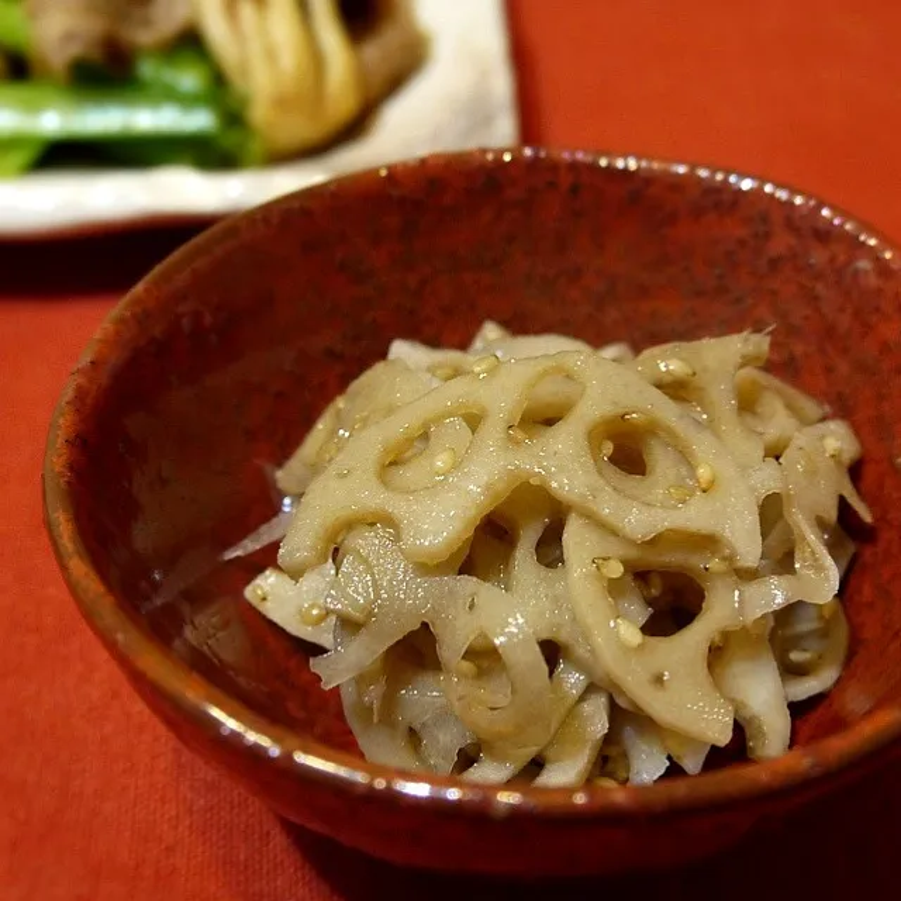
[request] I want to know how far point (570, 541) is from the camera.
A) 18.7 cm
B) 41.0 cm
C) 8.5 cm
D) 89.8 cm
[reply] A
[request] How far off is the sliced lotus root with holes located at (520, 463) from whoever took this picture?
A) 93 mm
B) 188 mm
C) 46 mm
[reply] B
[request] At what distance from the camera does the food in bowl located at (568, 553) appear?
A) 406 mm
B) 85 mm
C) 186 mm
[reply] C
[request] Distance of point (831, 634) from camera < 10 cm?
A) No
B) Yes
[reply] A
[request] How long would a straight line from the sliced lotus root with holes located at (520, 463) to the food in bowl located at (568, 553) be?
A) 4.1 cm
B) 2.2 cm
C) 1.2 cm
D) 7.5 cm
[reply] C
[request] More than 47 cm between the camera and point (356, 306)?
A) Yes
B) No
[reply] B
